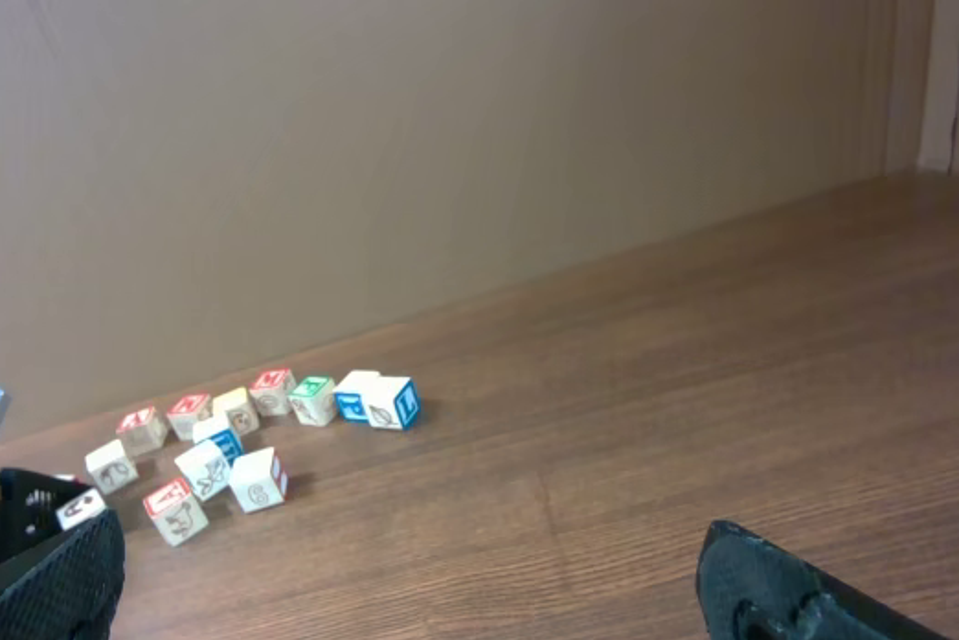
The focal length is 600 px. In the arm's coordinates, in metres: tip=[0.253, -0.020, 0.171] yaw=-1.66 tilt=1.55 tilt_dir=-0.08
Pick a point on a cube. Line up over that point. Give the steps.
Cube: at (169, 504)
Spot straight below the gripper: below the picture
Gap right in the picture ≈ -0.219 m
Gap up in the picture ≈ 0.241 m
Picture right, in the arm's axes = (cos(yaw), sin(yaw)) = (cos(-1.66), sin(-1.66)) = (-0.089, -0.996)
Picture up, in the arm's axes = (-sin(yaw), cos(yaw)) = (0.996, -0.089)
Move = gap right × picture right + gap up × picture up = -0.219 × (-0.089, -0.996) + 0.241 × (0.996, -0.089) = (0.260, 0.197) m
New position = tip + move = (0.253, -0.020) + (0.260, 0.197) = (0.513, 0.177) m
Length of the move = √(0.260² + 0.197²) = 0.326 m
Lined up before the move (within 0.02 m)? 0.326 ≥ 0.02, so no
